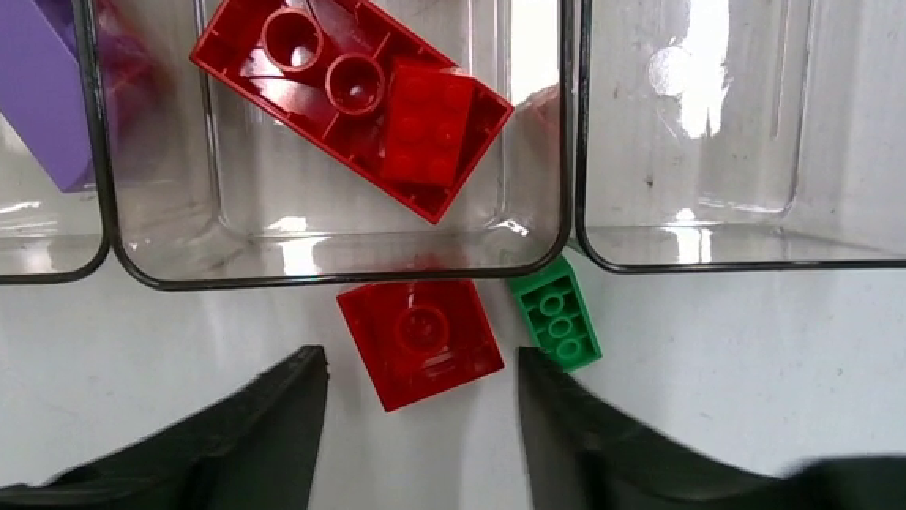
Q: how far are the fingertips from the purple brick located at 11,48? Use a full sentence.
Measured at the fingertips, my distance to the purple brick located at 11,48 is 10.6 centimeters.

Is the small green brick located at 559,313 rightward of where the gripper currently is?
Yes.

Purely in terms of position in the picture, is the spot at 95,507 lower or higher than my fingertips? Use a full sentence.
The spot at 95,507 is lower in the picture.

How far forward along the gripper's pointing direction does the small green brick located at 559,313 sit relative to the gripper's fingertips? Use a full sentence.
The gripper's remaining advance to be level with the small green brick located at 559,313 is 1.4 centimeters.

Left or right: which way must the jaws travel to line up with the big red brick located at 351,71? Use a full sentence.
With the gripper as reference, the big red brick located at 351,71 sits to the left.

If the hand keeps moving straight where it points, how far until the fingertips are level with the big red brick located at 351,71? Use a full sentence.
For the fingertips to be even with the big red brick located at 351,71, the arm must advance 4.2 centimeters.

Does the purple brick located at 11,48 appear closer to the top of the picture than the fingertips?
Yes.

